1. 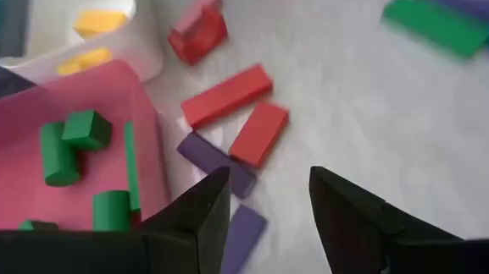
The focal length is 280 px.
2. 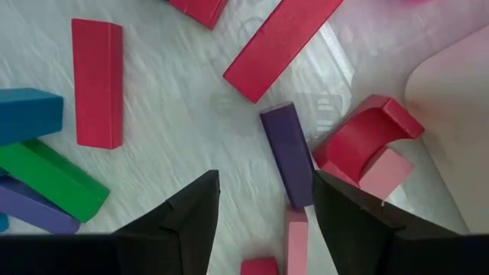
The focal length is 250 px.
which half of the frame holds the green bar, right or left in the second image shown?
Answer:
left
